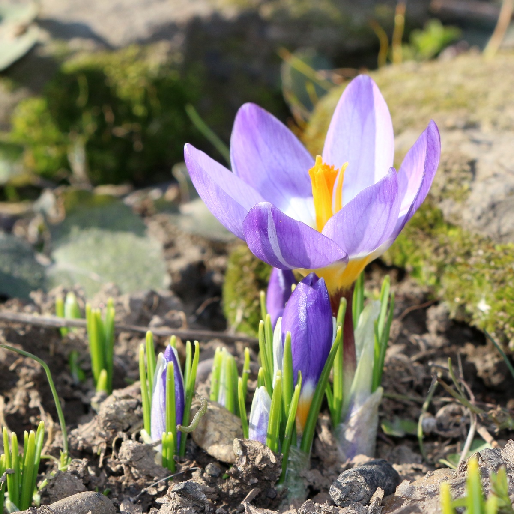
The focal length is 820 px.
At full length, the purple flower bud near (308, 336) measures close to 1.4 inches.
Measured across, the purple flower bud near (308, 336) comes to 0.5 inches.
The distance separating the purple veined petal near (360, 136) and the purple flower bud near (308, 336) is roughly 2.3 inches.
The breadth of the purple crocus flower near (318, 190) is about 2.2 inches.
Side to side, the width of the purple veined petal near (360, 136) is about 0.7 inches.
Lengthwise, the rock near (364, 483) comes in at around 0.7 inches.
The distance between the lens and the purple crocus flower near (318, 190) is 7.8 inches.
